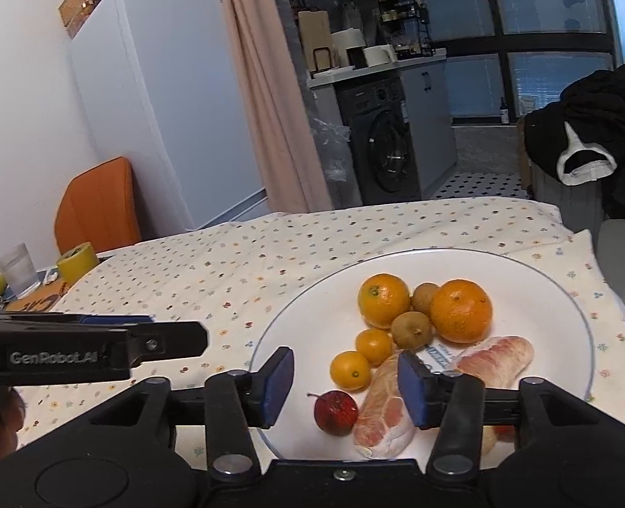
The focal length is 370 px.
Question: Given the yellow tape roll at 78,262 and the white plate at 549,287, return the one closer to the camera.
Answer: white plate

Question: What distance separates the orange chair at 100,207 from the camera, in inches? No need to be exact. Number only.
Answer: 46

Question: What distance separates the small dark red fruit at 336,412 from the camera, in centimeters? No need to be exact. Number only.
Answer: 20

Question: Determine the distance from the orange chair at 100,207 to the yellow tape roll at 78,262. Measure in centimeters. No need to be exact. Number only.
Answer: 69

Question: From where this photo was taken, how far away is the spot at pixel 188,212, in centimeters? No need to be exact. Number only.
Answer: 109

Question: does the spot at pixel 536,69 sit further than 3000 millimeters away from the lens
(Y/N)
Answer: N

